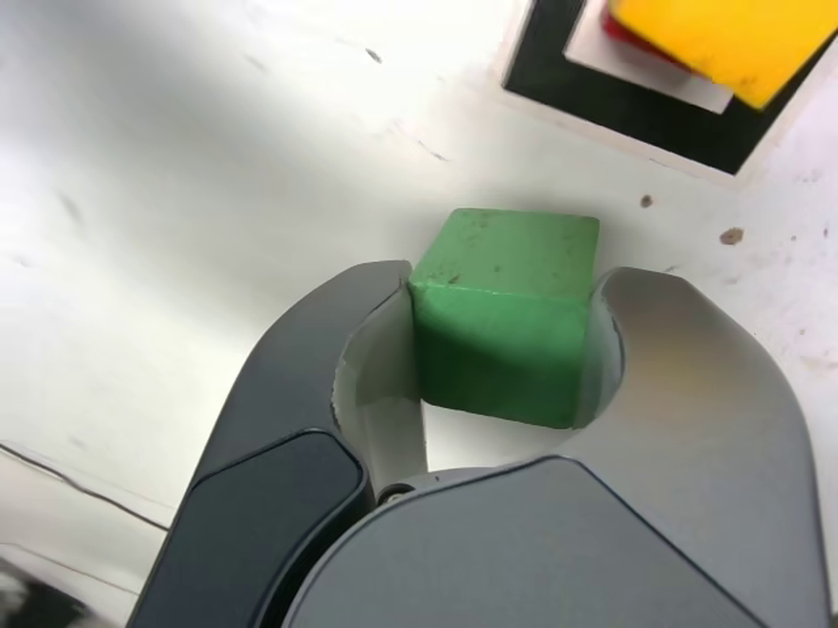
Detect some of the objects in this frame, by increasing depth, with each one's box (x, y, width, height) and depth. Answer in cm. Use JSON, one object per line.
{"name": "yellow block", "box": [610, 0, 228, 109], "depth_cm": 10.9}
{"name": "red block", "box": [601, 7, 89, 64], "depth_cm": 18.0}

